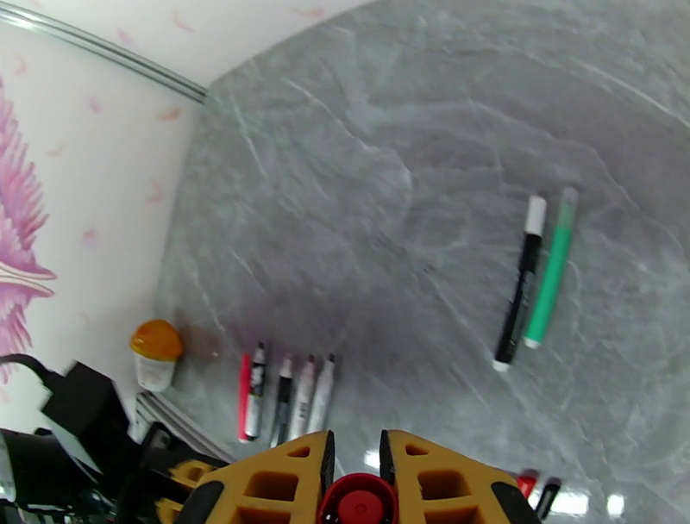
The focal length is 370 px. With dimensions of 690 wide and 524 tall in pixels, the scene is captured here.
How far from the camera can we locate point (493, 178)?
1.020 ft

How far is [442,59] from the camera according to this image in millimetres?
368

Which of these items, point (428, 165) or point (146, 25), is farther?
point (146, 25)

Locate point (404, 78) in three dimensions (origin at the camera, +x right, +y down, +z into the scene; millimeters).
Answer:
(58, -222, 395)

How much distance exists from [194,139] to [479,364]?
2.351 feet

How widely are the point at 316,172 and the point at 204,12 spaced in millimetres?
414

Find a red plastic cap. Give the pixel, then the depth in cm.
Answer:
(358, 503), 6.8 cm

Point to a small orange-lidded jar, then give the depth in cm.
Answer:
[154, 353], 51.1 cm

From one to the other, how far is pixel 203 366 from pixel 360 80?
1.578 ft

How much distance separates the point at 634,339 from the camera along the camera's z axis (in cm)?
21.3

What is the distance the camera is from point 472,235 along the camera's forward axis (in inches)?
12.41

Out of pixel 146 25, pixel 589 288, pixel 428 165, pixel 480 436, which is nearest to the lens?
pixel 589 288

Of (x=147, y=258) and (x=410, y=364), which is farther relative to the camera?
(x=147, y=258)

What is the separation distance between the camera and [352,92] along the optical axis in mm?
442

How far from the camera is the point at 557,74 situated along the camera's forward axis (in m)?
0.281

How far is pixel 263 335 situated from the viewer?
450 mm

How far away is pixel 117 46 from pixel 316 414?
82.5cm

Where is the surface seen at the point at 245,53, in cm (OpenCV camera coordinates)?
(-22.6, -43.3, 62.9)

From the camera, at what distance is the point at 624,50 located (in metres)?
0.234
